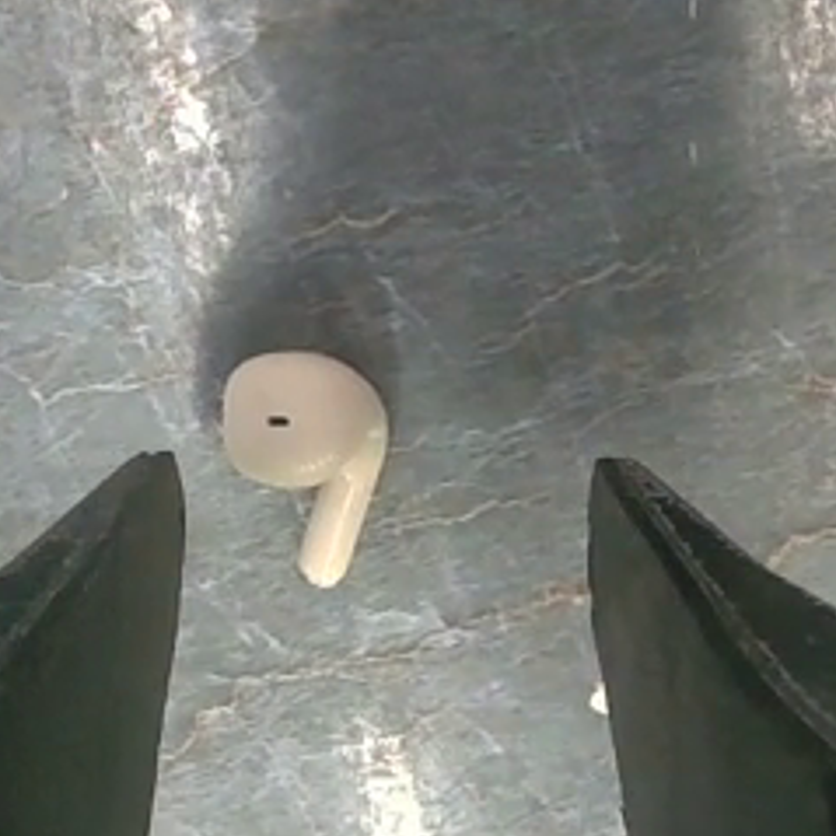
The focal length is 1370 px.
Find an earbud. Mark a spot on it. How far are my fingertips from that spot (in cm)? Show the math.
Where the fingertips would meet: at (385, 491), depth ≈ 14.9 cm
Earbud: at (306, 418), depth ≈ 14.7 cm
Ahead = object depth - fingertip depth = 14.7 - 14.9 = -0.2 cm
Right of the fingertips ≈ -0.8 cm
Down from the fingertips ≈ -0.8 cm
Total distance = √(ahead² + right² + down²) = √((-0.2)² + (-0.8)² + (-0.8)²) = 1.1 cm
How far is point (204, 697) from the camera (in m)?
0.180
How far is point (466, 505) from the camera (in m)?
0.164
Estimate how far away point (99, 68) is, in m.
0.146
